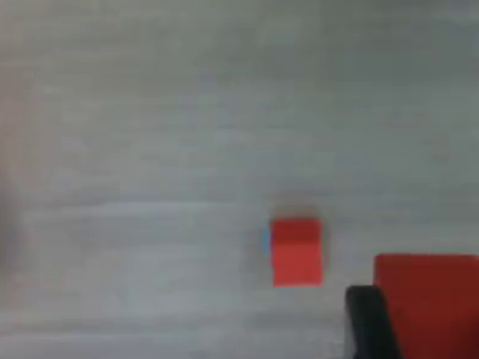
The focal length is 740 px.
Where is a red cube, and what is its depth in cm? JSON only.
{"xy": [296, 237], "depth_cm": 38.4}
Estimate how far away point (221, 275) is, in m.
0.410
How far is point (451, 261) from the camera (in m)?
0.168
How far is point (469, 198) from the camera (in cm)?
39.2
